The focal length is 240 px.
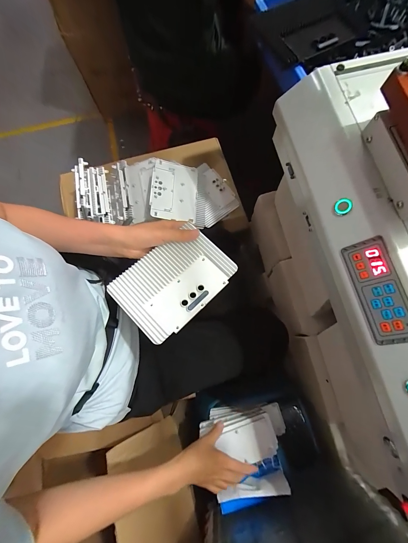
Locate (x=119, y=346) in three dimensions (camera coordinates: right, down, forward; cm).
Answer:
(-15.8, 14.1, 44.4)

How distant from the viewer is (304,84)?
1.059 feet

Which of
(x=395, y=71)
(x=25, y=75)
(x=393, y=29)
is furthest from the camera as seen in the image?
(x=25, y=75)

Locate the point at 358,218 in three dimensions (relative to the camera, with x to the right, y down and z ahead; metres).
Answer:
(0.185, -0.064, 0.284)

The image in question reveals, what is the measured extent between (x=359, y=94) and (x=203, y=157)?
64.7 centimetres

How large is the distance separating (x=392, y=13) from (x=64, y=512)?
998 mm

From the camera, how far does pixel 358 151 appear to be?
290 millimetres

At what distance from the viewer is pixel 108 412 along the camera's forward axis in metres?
0.427

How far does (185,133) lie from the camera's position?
1038 mm

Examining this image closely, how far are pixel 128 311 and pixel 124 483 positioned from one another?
0.272 m

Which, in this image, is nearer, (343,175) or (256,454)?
(343,175)

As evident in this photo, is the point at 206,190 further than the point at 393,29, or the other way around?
the point at 206,190

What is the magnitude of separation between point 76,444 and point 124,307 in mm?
551

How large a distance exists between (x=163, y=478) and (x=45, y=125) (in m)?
1.825

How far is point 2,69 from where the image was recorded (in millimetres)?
1243

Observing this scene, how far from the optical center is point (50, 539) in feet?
1.009

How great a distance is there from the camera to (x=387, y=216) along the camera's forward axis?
0.269 meters

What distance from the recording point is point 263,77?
0.558 metres

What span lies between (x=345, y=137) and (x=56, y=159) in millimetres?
1716

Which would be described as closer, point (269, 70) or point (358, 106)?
point (358, 106)

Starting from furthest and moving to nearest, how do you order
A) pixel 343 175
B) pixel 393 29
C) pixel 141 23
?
pixel 141 23 → pixel 393 29 → pixel 343 175

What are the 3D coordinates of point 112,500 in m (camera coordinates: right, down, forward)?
(-0.137, 0.343, 0.354)

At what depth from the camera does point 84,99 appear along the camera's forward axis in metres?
1.510
